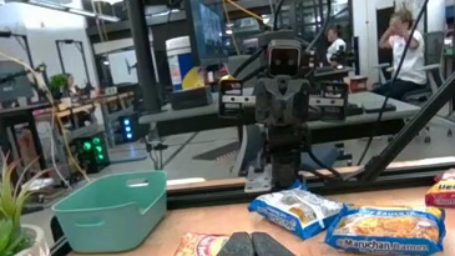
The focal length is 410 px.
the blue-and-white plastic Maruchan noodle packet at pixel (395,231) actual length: 0.13 meters
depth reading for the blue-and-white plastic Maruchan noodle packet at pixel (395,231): 0.48 meters
